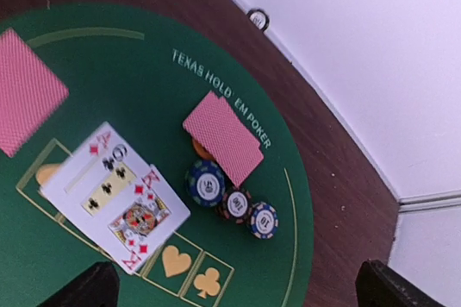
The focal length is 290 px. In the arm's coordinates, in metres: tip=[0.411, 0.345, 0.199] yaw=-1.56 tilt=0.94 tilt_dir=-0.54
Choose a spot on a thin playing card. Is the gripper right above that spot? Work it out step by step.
Thin playing card: pixel (8, 90)
Going straight down, the gripper lands at: (120, 247)
Gap right in the picture ~ -0.121 m
Gap up in the picture ~ 0.121 m
Picture right, in the arm's axes = (cos(yaw), sin(yaw)) = (cos(-1.56), sin(-1.56)) = (0.011, -1.000)
Picture up, in the arm's axes = (-sin(yaw), cos(yaw)) = (1.000, 0.011)
Move = gap right * picture right + gap up * picture up = -0.121 * (0.011, -1.000) + 0.121 * (1.000, 0.011) = (0.120, 0.122) m
New position = tip + move = (0.411, 0.345) + (0.120, 0.122) = (0.531, 0.467) m
Length of the move = sqrt(0.120**2 + 0.122**2) = 0.171 m
Lined up (within 0.02 m)? 0.171 >= 0.02, so no
